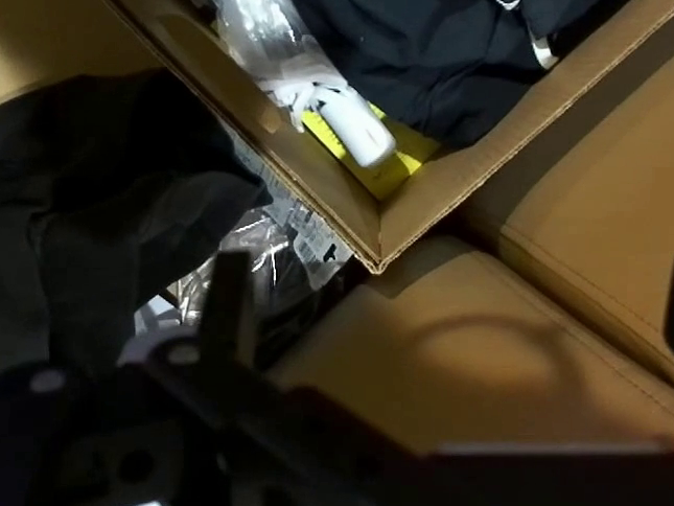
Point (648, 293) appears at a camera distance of 361 mm.
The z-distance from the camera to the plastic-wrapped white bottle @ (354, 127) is 520 mm.
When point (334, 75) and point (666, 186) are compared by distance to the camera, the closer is point (666, 186).
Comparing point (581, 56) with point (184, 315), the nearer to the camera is point (581, 56).
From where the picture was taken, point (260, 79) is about 520 mm away.
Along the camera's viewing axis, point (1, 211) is 464 mm out.
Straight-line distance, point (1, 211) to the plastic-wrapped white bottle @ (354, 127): 232 mm.
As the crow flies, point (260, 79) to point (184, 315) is 234 mm.
